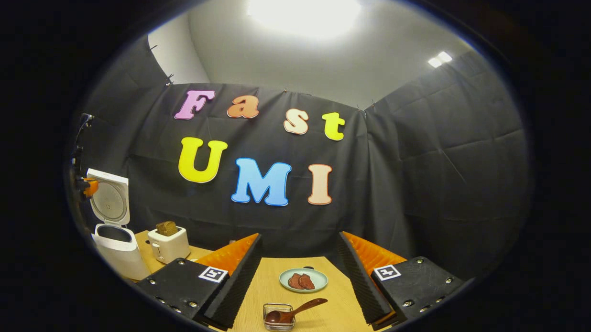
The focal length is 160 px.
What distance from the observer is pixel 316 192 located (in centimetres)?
95.0

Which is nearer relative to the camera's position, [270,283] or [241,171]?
[270,283]

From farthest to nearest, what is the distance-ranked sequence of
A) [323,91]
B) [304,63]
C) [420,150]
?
[323,91] → [304,63] → [420,150]

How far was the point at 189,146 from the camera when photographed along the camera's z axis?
0.825 meters

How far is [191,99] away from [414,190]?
1.665 m

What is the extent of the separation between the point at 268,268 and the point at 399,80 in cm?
287.8

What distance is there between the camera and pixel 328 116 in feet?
3.791

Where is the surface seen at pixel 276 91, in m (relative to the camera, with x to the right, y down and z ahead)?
(-0.155, -0.679, 1.104)

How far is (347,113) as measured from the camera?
1.227 meters

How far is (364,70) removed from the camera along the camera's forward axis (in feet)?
5.558

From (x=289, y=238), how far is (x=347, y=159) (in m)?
0.719

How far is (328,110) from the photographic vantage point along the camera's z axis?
1184 millimetres

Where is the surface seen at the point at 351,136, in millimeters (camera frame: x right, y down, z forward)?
(432, -260, 1126)

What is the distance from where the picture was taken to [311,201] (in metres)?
0.928

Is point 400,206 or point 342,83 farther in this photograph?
point 342,83

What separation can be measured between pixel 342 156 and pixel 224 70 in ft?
8.898

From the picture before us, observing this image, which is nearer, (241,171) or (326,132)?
(241,171)

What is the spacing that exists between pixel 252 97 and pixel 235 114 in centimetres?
20.7

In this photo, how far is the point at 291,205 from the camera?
902 millimetres

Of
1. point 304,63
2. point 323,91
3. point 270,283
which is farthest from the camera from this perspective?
point 323,91

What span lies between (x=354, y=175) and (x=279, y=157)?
0.532 meters

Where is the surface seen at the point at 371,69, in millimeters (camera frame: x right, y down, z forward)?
(1104, -1625, 1625)

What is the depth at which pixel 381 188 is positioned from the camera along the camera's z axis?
0.865m
